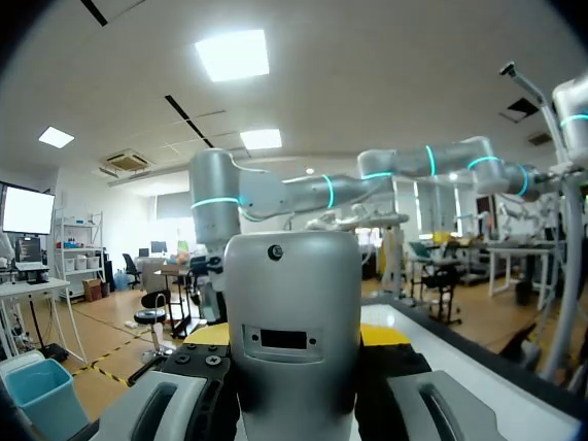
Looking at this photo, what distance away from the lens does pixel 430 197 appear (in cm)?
423.7

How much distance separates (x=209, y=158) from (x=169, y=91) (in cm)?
222.7

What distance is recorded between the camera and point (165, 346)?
61.00 inches

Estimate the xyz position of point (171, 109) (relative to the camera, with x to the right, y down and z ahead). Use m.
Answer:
(-1.503, -1.372, 2.120)

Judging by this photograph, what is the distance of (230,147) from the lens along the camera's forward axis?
3.533 metres

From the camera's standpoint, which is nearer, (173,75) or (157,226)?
(173,75)

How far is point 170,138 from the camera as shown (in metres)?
2.825

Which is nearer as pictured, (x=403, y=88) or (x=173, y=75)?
(x=173, y=75)

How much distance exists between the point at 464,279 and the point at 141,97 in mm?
5566

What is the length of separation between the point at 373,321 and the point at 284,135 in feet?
10.503

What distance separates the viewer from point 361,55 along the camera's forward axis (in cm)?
153.4

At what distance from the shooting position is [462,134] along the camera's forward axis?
271.3 centimetres

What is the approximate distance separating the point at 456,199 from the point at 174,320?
5935mm

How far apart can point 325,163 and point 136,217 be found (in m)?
4.820

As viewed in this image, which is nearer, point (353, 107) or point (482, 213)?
point (353, 107)

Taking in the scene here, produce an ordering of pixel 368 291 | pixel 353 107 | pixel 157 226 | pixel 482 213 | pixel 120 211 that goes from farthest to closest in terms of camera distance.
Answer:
pixel 157 226
pixel 120 211
pixel 482 213
pixel 368 291
pixel 353 107

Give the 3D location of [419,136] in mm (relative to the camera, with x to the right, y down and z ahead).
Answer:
(2118, -1462, 3082)

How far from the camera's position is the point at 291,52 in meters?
1.542

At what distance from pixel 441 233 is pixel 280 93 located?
4.062 metres

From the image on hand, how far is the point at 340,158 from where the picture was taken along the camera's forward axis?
13.288 feet

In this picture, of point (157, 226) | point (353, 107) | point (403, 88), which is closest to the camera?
point (403, 88)

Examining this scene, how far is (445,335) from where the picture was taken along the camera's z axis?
371 mm

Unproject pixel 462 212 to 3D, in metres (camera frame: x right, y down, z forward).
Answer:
(4.019, -0.242, 4.077)
